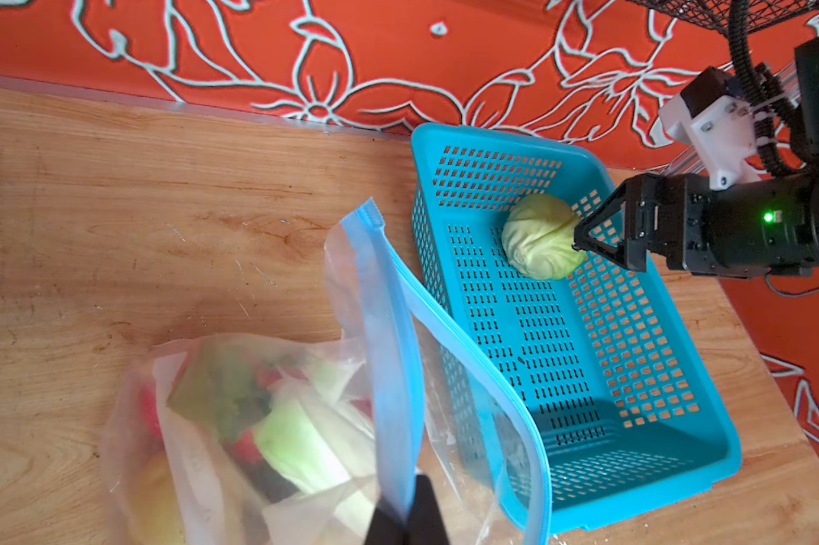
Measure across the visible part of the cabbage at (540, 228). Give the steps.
True span ≈ 9.4 cm
Opposite edges: (535, 194), (548, 279)
Span in pixels = sqrt((548 - 535)^2 + (279 - 194)^2) = 86 px
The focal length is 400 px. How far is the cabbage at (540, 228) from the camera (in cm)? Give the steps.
Distance from the camera = focal length * true span / span in pixels = 400 * 9.4 / 86 = 43.7 cm
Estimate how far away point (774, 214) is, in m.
0.250
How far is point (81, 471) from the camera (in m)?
0.279
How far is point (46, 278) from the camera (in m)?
0.325
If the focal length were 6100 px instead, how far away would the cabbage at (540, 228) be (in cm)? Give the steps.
Distance from the camera = focal length * true span / span in pixels = 6100 * 9.4 / 86 = 666.7 cm
